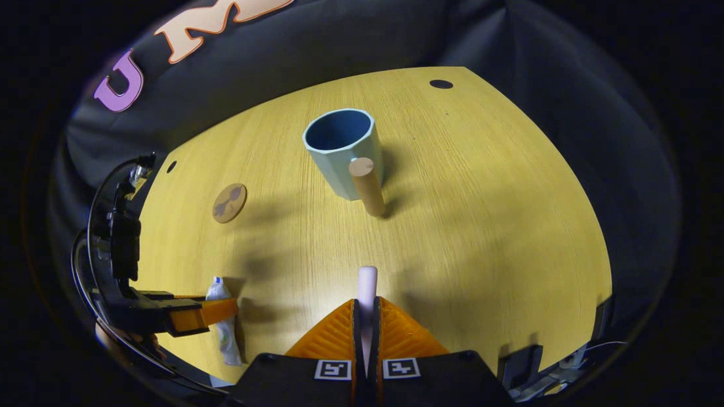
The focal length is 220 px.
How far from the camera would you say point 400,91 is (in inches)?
15.36

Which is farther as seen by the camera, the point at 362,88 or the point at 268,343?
the point at 362,88

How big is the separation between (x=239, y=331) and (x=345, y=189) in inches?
10.78

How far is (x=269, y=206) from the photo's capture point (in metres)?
0.305

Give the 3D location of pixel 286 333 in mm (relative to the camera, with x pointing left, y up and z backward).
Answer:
(94, -178, -200)

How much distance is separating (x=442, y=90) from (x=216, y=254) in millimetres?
561

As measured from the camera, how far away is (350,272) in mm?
227

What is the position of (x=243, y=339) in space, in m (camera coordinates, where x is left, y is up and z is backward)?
(0.168, -0.211, -0.198)

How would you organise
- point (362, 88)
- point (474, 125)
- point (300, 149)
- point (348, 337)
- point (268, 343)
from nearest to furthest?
point (348, 337) → point (268, 343) → point (474, 125) → point (300, 149) → point (362, 88)

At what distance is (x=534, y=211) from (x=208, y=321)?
1.384 feet

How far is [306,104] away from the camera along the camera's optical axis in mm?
442

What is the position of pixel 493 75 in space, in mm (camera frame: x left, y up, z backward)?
(-414, 475, -454)

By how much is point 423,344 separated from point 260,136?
0.493 m

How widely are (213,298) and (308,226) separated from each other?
0.592ft

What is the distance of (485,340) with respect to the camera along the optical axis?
149 millimetres

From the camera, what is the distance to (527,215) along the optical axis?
0.680ft

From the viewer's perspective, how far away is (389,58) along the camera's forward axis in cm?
44.0

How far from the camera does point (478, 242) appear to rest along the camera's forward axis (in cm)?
21.0

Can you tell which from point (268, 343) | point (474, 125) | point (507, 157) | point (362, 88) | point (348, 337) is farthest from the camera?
point (362, 88)

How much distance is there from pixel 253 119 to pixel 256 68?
0.556 feet

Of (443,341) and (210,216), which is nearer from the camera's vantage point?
(443,341)

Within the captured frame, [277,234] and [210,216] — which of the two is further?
[210,216]

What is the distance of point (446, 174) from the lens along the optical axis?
26.3 centimetres
